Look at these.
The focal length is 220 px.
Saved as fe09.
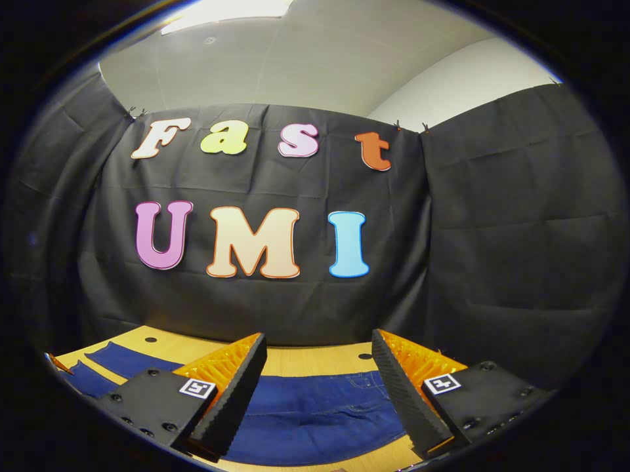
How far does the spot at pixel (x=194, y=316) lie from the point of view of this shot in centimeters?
70.1 centimetres
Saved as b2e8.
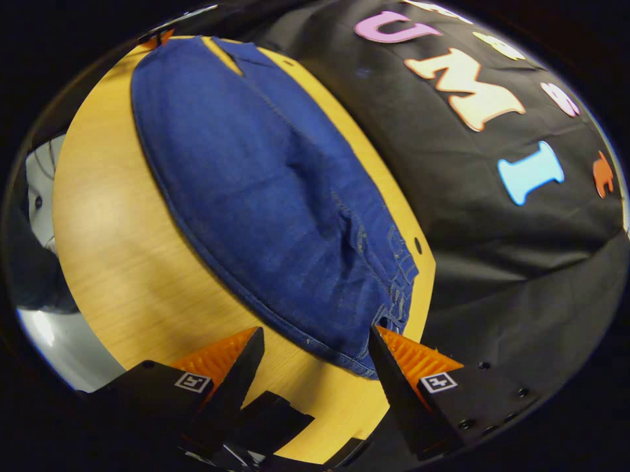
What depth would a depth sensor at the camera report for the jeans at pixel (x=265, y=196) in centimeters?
21.1 centimetres
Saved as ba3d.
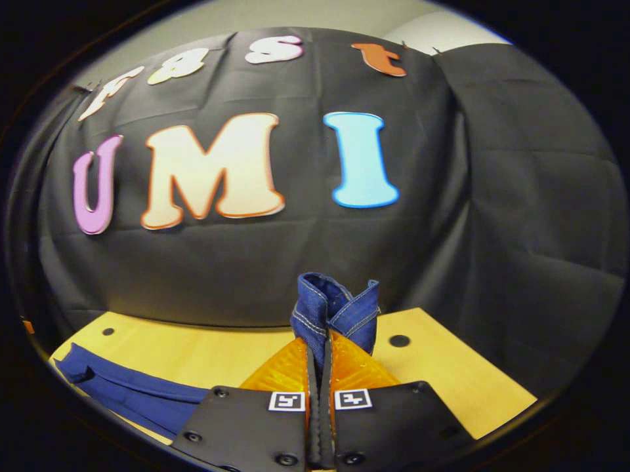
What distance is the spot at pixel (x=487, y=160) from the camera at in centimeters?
42.4 centimetres
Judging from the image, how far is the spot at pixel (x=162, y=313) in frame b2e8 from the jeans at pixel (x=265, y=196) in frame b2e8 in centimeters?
15.8 centimetres
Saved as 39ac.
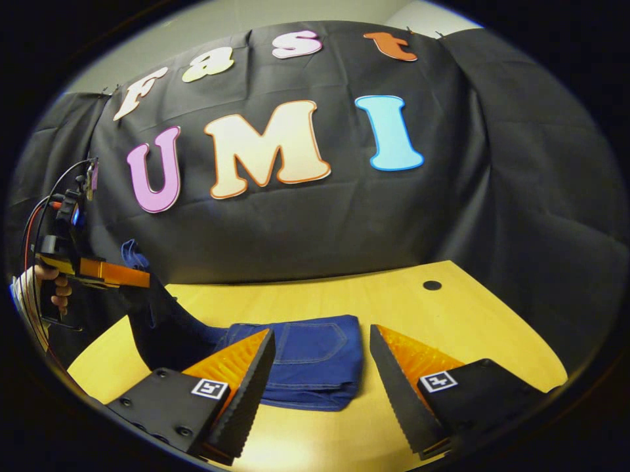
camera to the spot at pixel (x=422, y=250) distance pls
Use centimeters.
64.5 centimetres
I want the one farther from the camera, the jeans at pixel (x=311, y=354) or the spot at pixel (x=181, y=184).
the spot at pixel (x=181, y=184)
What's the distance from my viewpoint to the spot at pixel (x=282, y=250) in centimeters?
64.7 centimetres
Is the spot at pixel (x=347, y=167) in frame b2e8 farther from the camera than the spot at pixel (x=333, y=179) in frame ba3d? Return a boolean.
false
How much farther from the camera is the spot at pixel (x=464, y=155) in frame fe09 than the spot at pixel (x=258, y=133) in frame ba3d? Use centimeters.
28.9 centimetres
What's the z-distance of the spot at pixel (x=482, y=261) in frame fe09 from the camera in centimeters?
70.7 centimetres
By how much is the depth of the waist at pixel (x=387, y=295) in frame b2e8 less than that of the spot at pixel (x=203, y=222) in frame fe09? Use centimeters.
46.2 centimetres
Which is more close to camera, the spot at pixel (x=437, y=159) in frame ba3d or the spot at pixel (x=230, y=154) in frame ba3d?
the spot at pixel (x=230, y=154) in frame ba3d
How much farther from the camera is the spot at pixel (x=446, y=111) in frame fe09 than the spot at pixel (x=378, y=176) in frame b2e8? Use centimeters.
35.2 centimetres
